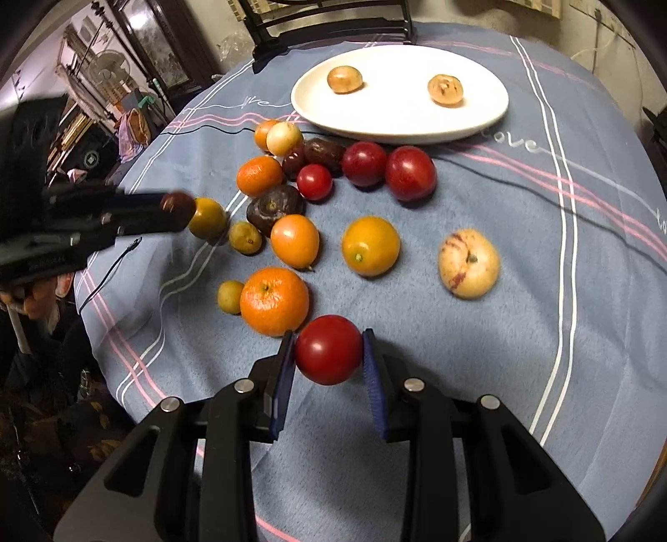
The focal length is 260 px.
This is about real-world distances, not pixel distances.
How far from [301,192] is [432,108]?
177 mm

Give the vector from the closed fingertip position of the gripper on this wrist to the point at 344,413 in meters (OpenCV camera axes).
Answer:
(0.007, 0.050, 0.010)

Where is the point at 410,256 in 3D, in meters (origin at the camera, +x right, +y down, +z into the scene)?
(0.055, -0.011, 0.171)

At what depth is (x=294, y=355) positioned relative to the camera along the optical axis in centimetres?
11.0

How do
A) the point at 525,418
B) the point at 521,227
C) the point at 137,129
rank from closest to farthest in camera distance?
the point at 525,418, the point at 521,227, the point at 137,129

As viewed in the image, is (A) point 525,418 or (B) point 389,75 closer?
(A) point 525,418

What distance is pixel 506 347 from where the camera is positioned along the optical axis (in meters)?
0.126

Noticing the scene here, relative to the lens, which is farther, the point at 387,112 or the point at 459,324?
the point at 387,112

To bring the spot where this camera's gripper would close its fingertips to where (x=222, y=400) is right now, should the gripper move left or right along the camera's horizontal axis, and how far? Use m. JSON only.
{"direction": "left", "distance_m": 0.035}

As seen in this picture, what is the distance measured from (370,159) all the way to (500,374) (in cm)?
17.5

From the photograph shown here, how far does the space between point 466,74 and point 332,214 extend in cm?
27.2

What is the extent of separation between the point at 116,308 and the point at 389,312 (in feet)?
1.039

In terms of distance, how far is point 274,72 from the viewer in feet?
1.275

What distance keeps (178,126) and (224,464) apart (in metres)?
0.565

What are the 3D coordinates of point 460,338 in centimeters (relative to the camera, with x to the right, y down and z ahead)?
(7.9, 4.1, 13.8)

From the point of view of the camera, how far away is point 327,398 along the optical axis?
0.146 m

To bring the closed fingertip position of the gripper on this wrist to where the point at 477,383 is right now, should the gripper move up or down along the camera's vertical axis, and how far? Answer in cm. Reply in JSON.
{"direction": "down", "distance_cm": 3.0}

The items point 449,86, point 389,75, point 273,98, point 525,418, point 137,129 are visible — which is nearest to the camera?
point 525,418

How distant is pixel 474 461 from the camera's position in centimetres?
5.1

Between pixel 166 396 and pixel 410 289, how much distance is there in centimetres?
21.3

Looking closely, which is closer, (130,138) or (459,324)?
(459,324)

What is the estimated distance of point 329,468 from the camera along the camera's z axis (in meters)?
0.125

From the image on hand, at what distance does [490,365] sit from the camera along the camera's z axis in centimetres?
12.5

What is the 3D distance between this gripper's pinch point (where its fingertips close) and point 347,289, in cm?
5.2

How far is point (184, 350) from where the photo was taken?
0.184 meters

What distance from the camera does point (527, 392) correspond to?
0.358 feet

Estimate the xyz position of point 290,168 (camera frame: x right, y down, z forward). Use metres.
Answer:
(-0.036, -0.095, 0.220)
